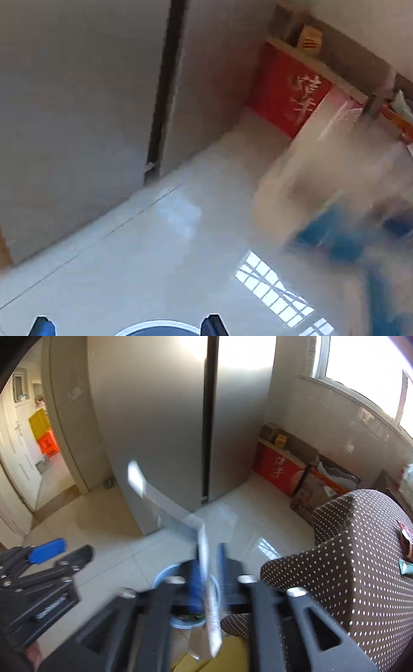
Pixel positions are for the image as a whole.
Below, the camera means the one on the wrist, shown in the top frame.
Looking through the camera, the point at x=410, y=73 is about 114.5 centimeters away.
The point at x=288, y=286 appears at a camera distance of 94.1 centimeters.
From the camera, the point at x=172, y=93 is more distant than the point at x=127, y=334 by 34.5 centimeters.
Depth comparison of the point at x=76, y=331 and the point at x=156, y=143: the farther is the point at x=156, y=143.
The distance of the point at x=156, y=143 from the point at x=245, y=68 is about 36.6 centimeters.
